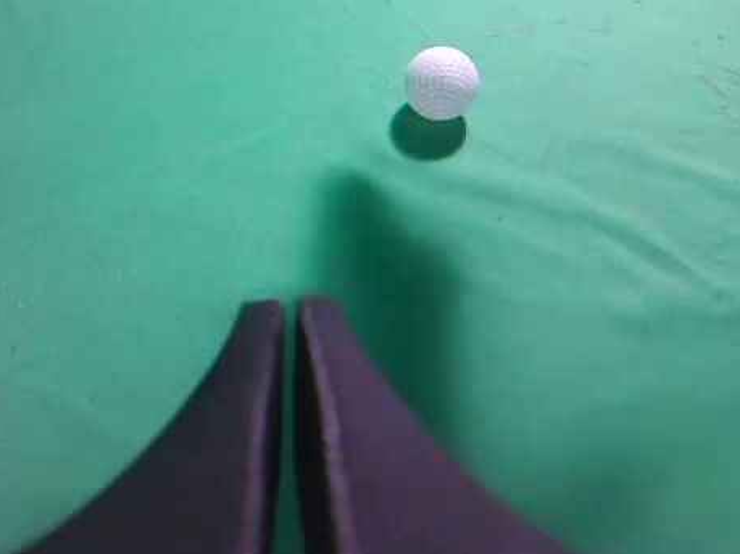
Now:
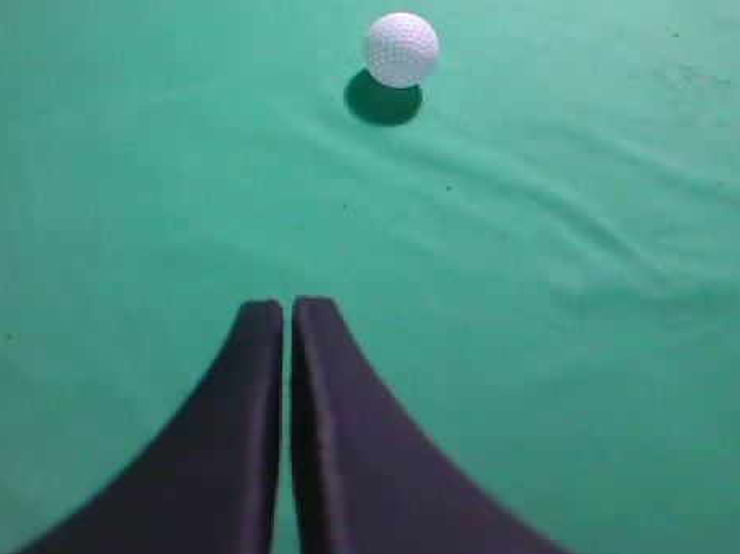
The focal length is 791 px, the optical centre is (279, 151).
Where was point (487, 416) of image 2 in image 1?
[556, 448]
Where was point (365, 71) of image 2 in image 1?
[407, 106]
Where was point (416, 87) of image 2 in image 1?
[460, 118]
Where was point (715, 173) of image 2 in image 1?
out of view
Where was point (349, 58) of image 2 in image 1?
[390, 94]
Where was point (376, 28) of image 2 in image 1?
[415, 64]
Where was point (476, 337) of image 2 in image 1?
[539, 368]
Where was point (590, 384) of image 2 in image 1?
[657, 408]
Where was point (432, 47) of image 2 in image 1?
[472, 79]
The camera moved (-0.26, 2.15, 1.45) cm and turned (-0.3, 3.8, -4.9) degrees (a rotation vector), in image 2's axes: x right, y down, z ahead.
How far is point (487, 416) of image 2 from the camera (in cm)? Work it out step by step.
Same point in image 1: (556, 448)
Lens distortion: small
Without the rotation = (556, 448) rotated by (0.3, -3.8, 4.9) degrees = (473, 457)
Disparity in y = 457 - 416 = 41 px
Pixels from centre = 457 - 151 = 306 px
Depth = (focal length * move down - pixels from centre * move ahead) / disparity = (791 * 2.15 - 306 * 1.45) / 41 = (1700.65 - 443.7) / 41 = 1256.95 / 41 = 30.7 cm
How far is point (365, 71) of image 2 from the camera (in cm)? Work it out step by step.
Same point in image 1: (407, 106)
Lens distortion: small
Without the rotation = (407, 106) rotated by (0.3, -3.8, 4.9) degrees = (357, 111)
Disparity in y = 111 - 71 = 40 px
Pixels from centre = 111 - 151 = -40 px
Depth = (focal length * move down - pixels from centre * move ahead) / disparity = (791 * 2.15 - (-40) * 1.45) / 40 = (1700.65 - (-58)) / 40 = 1758.65 / 40 = 44.0 cm
